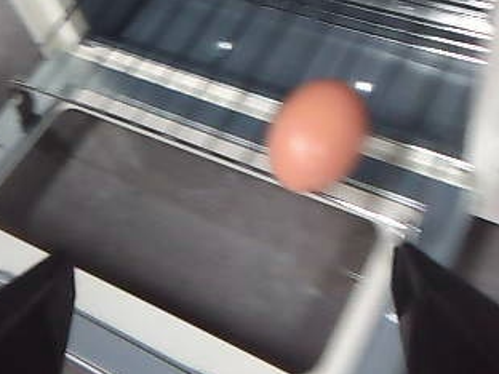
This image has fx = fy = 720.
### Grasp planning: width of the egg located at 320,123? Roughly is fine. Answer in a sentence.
For the egg located at 320,123, the width is 5 cm.

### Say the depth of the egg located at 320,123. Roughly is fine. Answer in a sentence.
The distance between the camera and the egg located at 320,123 comes out to 36 cm.

